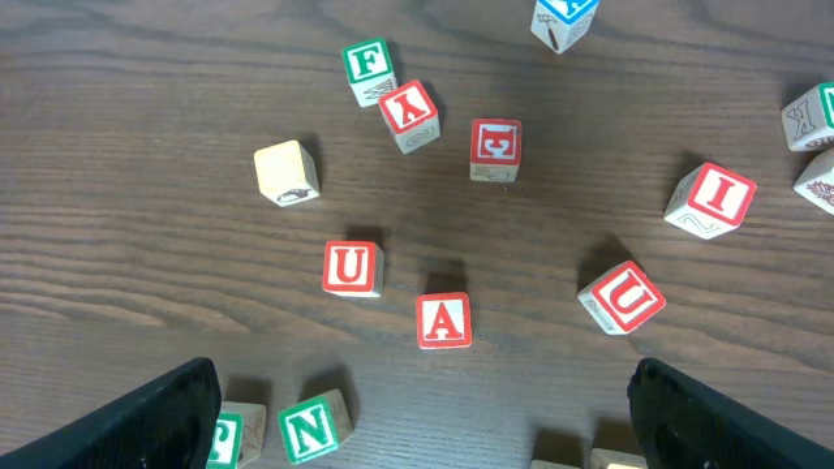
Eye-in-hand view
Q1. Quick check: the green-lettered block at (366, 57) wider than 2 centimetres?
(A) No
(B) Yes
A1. B

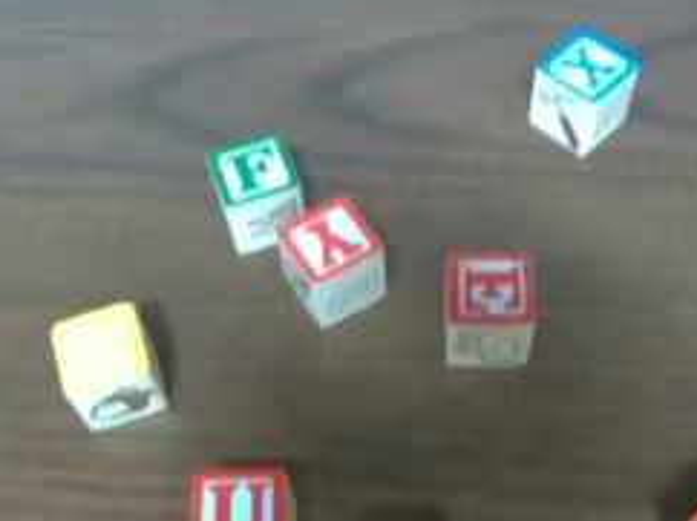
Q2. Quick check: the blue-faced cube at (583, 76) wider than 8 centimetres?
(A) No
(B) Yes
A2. A

